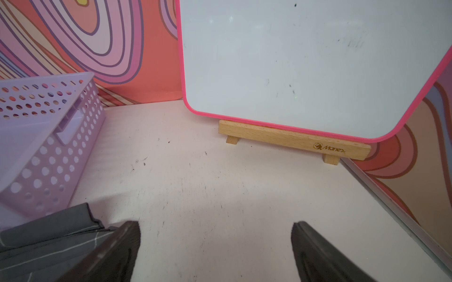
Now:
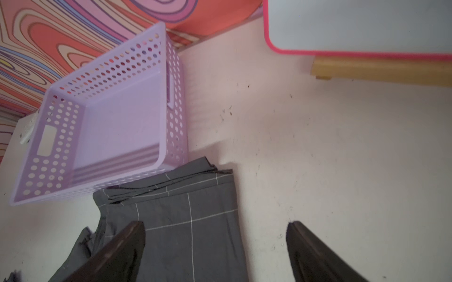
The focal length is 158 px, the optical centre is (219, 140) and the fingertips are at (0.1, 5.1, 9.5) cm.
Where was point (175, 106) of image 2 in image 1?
[72, 145]
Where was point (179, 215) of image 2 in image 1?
out of view
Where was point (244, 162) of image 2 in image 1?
[146, 218]
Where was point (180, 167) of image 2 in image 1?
[36, 221]
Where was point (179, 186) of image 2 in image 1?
[19, 261]
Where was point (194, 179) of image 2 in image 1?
[57, 245]
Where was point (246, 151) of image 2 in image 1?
[151, 204]
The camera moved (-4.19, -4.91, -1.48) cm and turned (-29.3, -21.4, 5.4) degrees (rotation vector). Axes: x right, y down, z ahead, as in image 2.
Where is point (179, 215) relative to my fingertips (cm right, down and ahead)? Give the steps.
Same point in image 1: out of view, so can't triangulate
Depth by eye: about 24.1 cm
Right of the camera: about -6.1 cm
Down from the camera: about 10.7 cm
Offset = (right, down, depth) - fingertips = (-6.1, 10.7, 24.1) - (0.1, 5.1, 9.5) = (-6.2, 5.6, 14.6) cm
Between the fingers? no
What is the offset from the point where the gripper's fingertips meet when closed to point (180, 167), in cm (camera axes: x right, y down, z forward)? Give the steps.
Same point in image 1: (36, 221)
Lens distortion: small
With the camera's turn undone = (36, 221) rotated by (29.3, 21.4, -5.4) degrees = (148, 134)
Shift in y = 134 - 167 = -33 px
Pixels from centre = 134 - 140 = -6 px
Depth = (focal length * move down - pixels from centre * move ahead) / shift = (158 * (-4.91) - (-6) * (-1.48)) / (-33) = (-775.78 - 8.88) / (-33) = -784.66 / (-33) = 23.8 cm
Right of the camera: about -5.8 cm
Down from the camera: about 3.7 cm
Offset = (right, down, depth) - fingertips = (-5.8, 3.7, 23.8) - (0.1, 5.1, 9.5) = (-5.9, -1.4, 14.3) cm
Between the fingers? no
